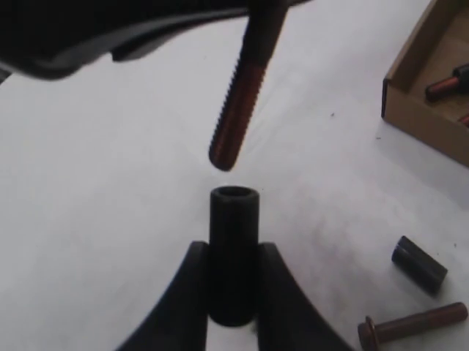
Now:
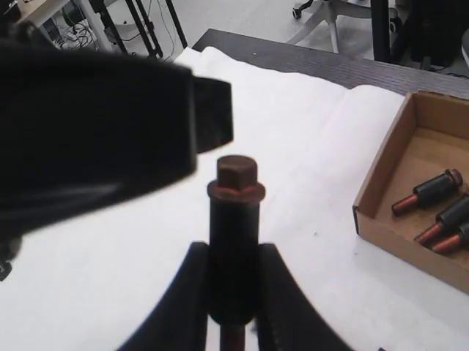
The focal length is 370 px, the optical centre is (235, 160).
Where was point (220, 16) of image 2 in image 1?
out of view
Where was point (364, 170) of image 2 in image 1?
[394, 52]
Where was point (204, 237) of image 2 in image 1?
[202, 118]
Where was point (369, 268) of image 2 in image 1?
[392, 154]
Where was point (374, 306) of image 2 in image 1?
[394, 193]
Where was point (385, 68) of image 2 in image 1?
out of view
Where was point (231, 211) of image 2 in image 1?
moved
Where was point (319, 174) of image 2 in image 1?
[341, 55]
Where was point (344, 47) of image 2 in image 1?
out of view
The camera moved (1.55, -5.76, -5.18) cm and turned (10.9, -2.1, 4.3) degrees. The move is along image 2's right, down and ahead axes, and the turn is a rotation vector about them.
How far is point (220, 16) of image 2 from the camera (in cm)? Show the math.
Match in image 1: out of view, so can't triangulate
Estimated depth ~ 238.8 cm
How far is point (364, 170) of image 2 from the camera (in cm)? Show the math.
Match in image 1: (394, 52)
Lens distortion: small
Corrected for the turn = (394, 52) rotated by (-10.9, 2.1, -4.3) degrees = (398, 112)
Shift in y = 112 - 170 = -58 px
Pixels from centre = 112 - 160 = -48 px
Depth = (focal length * move down - pixels from centre * move ahead) / shift = (370 * (-5.76) - (-48) * (-5.18)) / (-58) = (-2131.2 - 248.64) / (-58) = -2379.84 / (-58) = 41.0 cm
